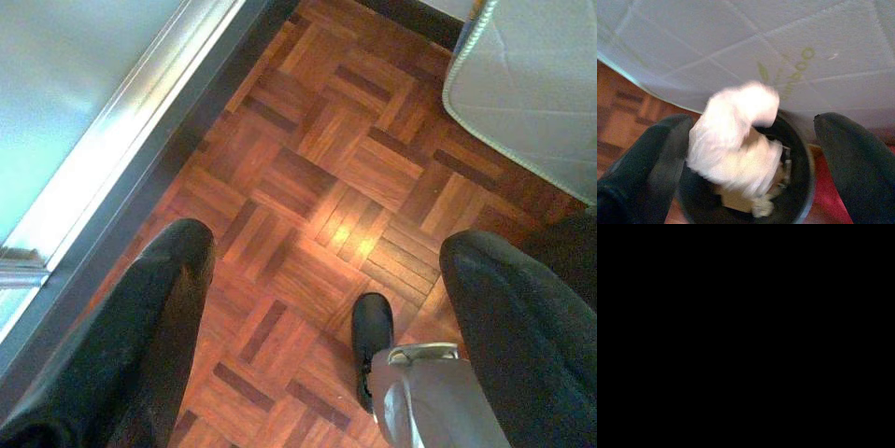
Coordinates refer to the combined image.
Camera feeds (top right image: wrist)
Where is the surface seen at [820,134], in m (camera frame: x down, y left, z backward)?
(0.012, -0.038, -0.097)

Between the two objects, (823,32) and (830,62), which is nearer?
(823,32)

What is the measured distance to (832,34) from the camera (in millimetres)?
167

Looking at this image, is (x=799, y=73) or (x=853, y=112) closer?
(x=799, y=73)

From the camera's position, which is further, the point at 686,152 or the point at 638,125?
the point at 638,125

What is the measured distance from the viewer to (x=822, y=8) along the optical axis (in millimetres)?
143

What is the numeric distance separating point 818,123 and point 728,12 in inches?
5.13

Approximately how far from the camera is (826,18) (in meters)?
0.151

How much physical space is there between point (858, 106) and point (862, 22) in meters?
0.195

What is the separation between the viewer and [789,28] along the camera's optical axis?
172 mm

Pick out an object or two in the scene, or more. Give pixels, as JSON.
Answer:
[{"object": "blurred white wad", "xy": [736, 136]}, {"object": "black bin", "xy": [801, 187]}]

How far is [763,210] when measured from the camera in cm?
47.8

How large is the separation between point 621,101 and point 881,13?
2.865 ft

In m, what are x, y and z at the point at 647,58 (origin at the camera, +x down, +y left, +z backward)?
(-0.091, 0.175, -0.331)

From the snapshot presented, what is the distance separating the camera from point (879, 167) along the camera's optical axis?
5.9 centimetres

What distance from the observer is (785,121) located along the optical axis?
1.313 feet

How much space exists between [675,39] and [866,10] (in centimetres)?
20.6

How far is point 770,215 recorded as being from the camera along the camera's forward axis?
45.1cm
